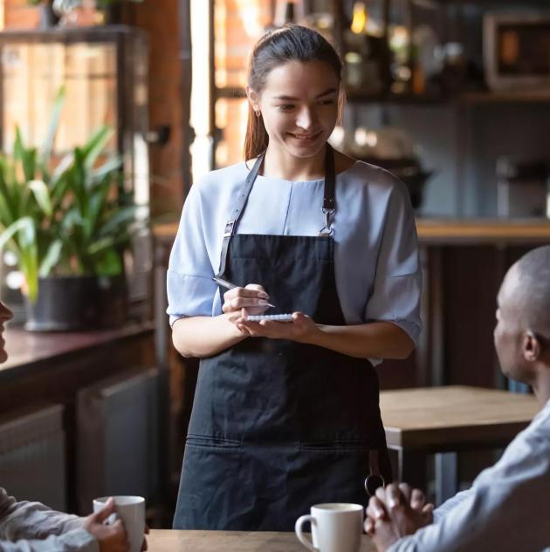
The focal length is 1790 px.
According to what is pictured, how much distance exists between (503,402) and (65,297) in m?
2.19

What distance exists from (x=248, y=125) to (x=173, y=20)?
4.96 m

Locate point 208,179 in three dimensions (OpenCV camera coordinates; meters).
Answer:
(-0.12, -0.17, 3.16)

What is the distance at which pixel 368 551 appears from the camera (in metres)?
2.35

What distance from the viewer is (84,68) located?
21.8 feet

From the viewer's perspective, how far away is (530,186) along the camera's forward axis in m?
10.00

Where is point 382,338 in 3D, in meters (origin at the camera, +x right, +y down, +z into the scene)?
(0.18, 0.10, 2.91)

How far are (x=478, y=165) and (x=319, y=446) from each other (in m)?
8.08

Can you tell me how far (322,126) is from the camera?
2.90 metres

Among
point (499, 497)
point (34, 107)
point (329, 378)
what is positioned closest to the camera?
point (499, 497)

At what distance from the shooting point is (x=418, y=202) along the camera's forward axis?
827cm

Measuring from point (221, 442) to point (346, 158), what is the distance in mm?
544

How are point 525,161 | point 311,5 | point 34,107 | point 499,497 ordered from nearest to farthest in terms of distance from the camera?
point 499,497 < point 34,107 < point 311,5 < point 525,161

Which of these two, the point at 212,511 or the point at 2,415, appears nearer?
the point at 212,511

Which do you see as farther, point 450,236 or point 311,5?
point 311,5

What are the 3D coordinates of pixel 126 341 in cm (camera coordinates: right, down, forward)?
(-56, 25, 669)

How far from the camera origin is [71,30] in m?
6.55

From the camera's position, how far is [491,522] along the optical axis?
6.90 ft

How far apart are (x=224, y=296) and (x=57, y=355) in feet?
8.96

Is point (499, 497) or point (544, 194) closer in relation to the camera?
point (499, 497)

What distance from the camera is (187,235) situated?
10.2 ft

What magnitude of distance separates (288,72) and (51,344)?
3112 mm

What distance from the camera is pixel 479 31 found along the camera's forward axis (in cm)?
1099
